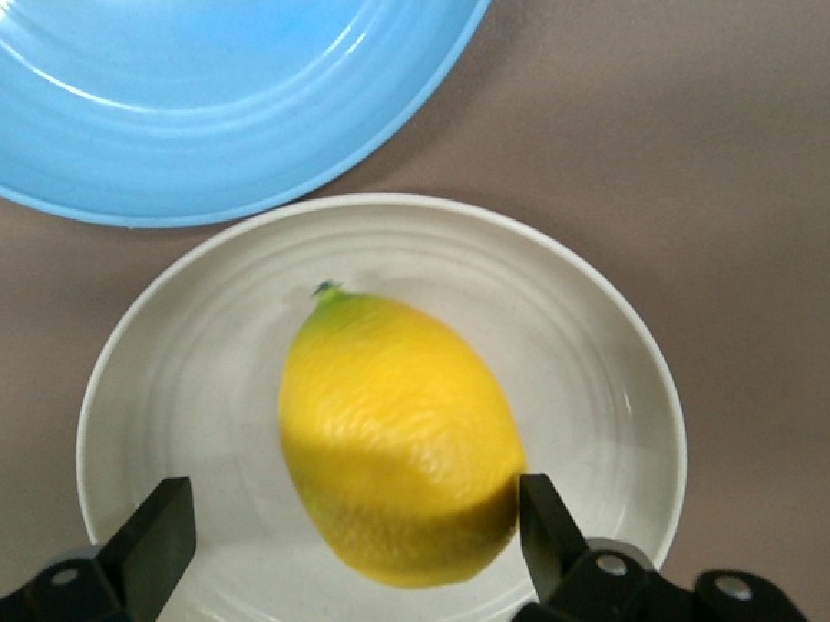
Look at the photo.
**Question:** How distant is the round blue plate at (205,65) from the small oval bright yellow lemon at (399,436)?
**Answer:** Straight line: 4.6 inches.

